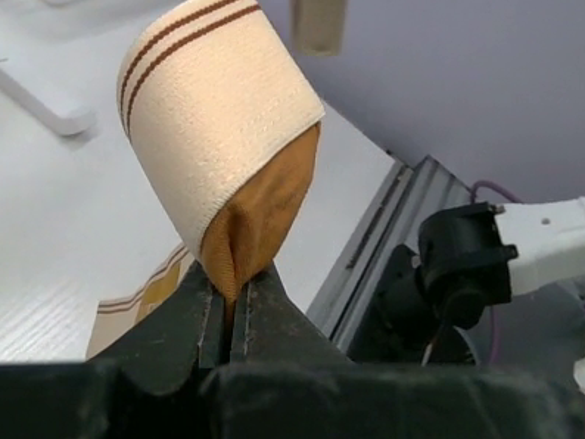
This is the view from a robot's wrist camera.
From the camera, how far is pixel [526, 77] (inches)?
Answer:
I'd estimate 27.5 inches.
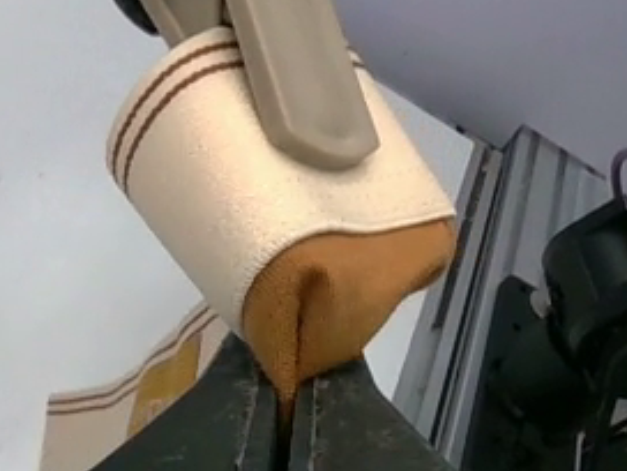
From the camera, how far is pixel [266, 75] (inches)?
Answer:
I'd estimate 4.5 inches.
